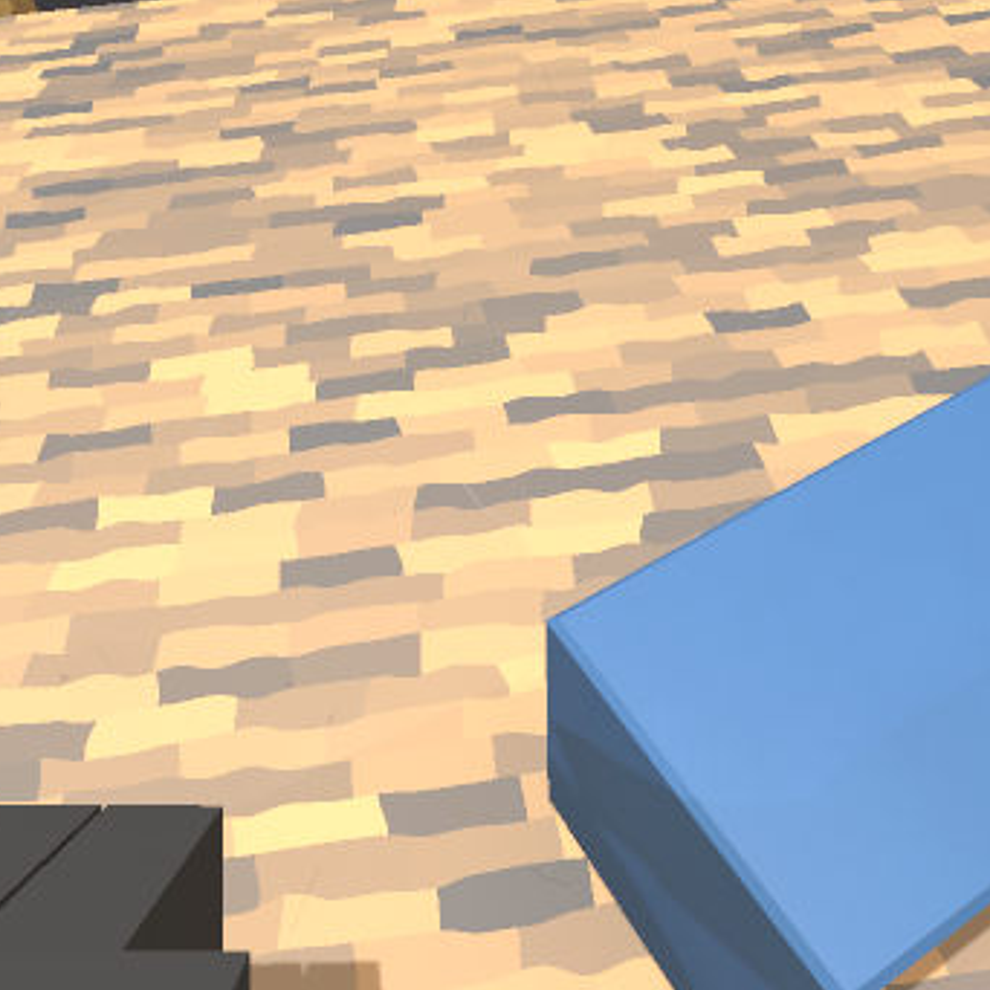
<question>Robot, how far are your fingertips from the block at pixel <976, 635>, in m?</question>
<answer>0.114 m.</answer>
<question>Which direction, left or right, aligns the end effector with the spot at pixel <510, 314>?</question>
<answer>Right.</answer>
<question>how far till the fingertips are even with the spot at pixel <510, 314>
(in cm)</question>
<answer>18.1 cm.</answer>
